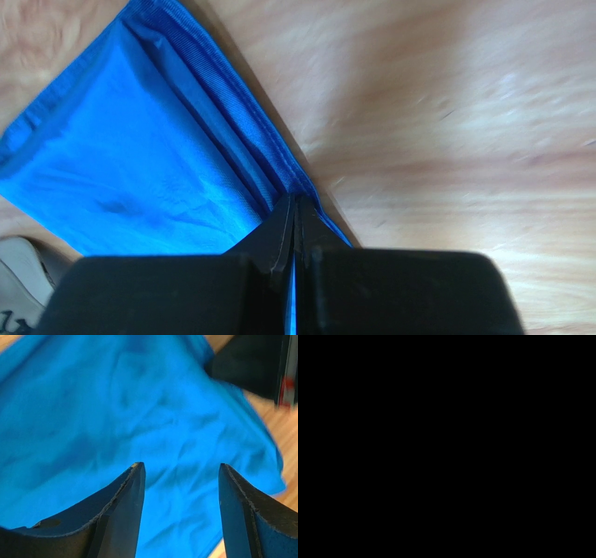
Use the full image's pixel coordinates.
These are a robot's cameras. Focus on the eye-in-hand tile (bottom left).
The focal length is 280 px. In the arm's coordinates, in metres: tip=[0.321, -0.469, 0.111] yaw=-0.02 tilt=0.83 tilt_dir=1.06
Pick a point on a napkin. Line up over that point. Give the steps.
Napkin: pixel (96, 406)
Going straight down, the gripper lands at: (129, 440)
Gap right in the picture ~ -0.026 m
Gap up in the picture ~ 0.029 m
Picture right, in the arm's axes = (cos(yaw), sin(yaw)) = (cos(-0.02), sin(-0.02)) = (1.000, -0.020)
Picture up, in the arm's axes = (-sin(yaw), cos(yaw)) = (0.020, 1.000)
Move = gap right * picture right + gap up * picture up = -0.026 * (1.000, -0.020) + 0.029 * (0.020, 1.000) = (-0.025, 0.030) m
Goal = tip + move = (0.321, -0.469) + (-0.025, 0.030) = (0.296, -0.439) m
Distance to move = sqrt((-0.025)**2 + 0.030**2) = 0.039 m
Lined up already (within 0.02 m)? 0.039 >= 0.02, so no
